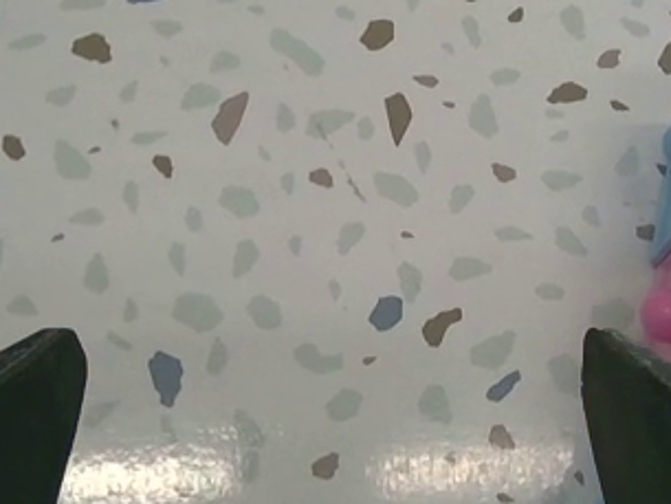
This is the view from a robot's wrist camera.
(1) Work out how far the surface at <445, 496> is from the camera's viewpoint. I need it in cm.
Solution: Roughly 31.7 cm
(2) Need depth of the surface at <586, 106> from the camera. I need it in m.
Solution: Roughly 0.380 m
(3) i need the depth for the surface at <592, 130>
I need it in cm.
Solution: Roughly 37.6 cm
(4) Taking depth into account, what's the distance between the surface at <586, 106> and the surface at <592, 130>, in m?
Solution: Roughly 0.013 m
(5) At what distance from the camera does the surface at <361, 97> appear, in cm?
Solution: Roughly 38.2 cm
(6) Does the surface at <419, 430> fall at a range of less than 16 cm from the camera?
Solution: No
